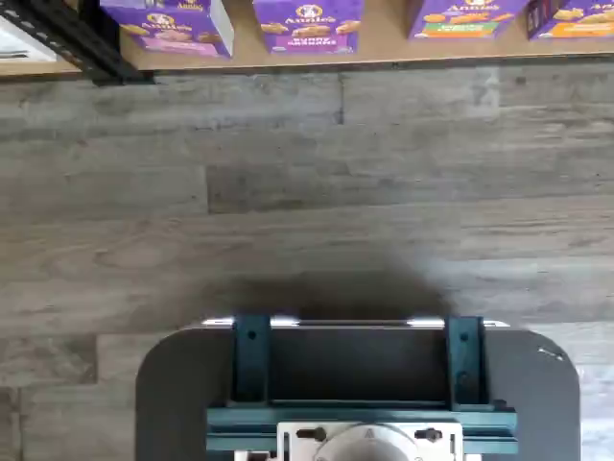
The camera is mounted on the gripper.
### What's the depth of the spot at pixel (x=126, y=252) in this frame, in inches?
Approximately 39.3 inches.

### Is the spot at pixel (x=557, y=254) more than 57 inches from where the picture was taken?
No.

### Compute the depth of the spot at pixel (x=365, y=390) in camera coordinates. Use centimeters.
Approximately 64.4 centimeters.

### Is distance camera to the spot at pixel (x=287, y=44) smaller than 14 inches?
No.

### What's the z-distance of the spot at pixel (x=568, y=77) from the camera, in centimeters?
Approximately 98.4 centimeters.

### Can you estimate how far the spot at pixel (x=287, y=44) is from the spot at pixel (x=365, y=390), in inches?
Approximately 20.7 inches.

